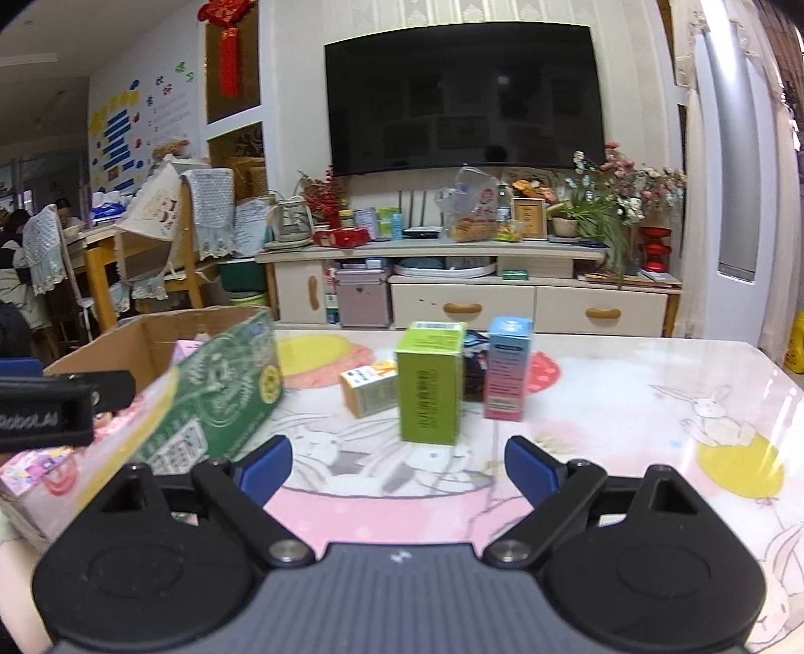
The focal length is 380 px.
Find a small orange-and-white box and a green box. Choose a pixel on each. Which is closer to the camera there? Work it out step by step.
Small orange-and-white box: pixel (369, 388), depth ≈ 34.0 cm
Green box: pixel (429, 383), depth ≈ 28.1 cm
Depths: 28.1 < 34.0
Closer: green box
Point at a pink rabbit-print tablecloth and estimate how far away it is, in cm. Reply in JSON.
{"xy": [654, 402], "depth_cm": 31.4}
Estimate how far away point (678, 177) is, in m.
0.99
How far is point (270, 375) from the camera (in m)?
0.35
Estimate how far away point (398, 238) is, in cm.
144.7
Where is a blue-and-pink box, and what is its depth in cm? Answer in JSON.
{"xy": [508, 372], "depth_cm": 30.3}
